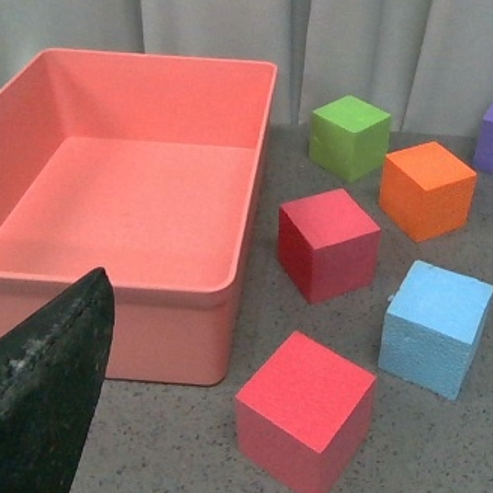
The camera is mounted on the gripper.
If you average the pixel positions of the red cube at x=303, y=407 and the light sky-blue foam cube at x=434, y=320, is the result to the left or right of the red cube at x=303, y=407?
(A) left
(B) right

(B) right

Is more or less of the light sky-blue foam cube at x=434, y=320 found on the photo's left half than on its right half?
(A) more
(B) less

(B) less

